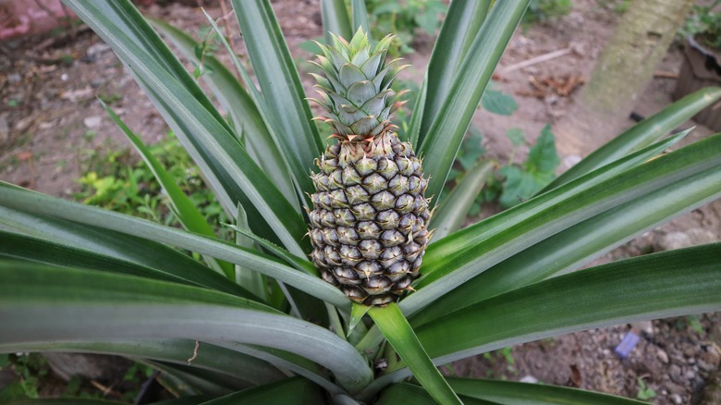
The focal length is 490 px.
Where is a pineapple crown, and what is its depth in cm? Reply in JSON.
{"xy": [357, 87], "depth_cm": 43.0}
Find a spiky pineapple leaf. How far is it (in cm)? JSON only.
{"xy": [567, 214], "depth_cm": 37.4}
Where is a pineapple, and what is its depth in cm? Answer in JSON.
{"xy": [366, 179], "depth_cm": 45.2}
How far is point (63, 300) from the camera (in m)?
0.253
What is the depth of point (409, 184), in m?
0.462
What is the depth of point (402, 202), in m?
0.461
